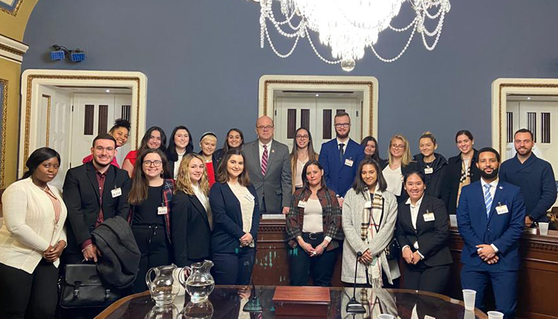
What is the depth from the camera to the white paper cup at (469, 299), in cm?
225.6
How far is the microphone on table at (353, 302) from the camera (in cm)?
221.5
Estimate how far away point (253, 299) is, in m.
2.232
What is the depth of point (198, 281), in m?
2.275
